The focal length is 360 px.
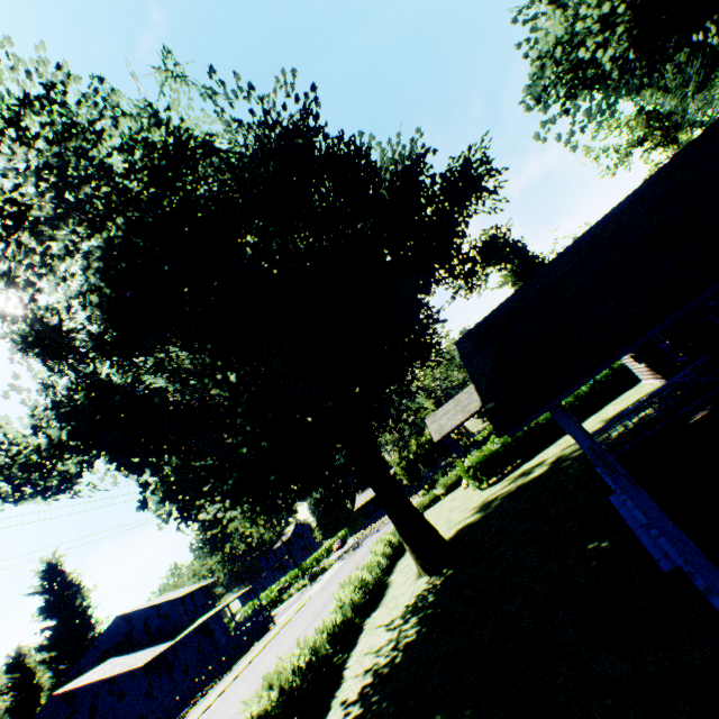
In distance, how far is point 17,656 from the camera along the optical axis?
52.7 m

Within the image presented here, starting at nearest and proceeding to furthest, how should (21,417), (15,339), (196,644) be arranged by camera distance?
(15,339) → (21,417) → (196,644)

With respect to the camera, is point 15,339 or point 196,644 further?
point 196,644

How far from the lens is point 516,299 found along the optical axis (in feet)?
28.7

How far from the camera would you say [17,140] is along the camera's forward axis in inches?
436

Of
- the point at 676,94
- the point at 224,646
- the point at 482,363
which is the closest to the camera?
the point at 482,363

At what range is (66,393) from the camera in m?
9.84

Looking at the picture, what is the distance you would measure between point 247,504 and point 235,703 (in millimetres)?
13997

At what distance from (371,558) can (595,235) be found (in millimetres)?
20727

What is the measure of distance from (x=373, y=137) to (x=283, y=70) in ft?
17.9

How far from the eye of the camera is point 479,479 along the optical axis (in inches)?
980

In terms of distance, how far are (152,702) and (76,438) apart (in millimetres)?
33694

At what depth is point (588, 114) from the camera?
1742 centimetres

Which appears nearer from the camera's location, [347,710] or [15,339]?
[347,710]

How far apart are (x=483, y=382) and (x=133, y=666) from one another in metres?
39.5

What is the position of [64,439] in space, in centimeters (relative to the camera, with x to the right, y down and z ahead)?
(-1009, 275, 1230)

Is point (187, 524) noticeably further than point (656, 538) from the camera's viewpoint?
Yes

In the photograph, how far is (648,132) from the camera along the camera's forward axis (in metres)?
37.2

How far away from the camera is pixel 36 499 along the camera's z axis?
42.2 feet

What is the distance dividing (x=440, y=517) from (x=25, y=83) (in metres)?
30.2

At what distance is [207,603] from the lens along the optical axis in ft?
150

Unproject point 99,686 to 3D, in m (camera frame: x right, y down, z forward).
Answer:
(-20.87, 26.27, 28.84)

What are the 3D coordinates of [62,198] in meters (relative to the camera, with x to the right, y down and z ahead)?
(-7.74, -4.20, 9.37)
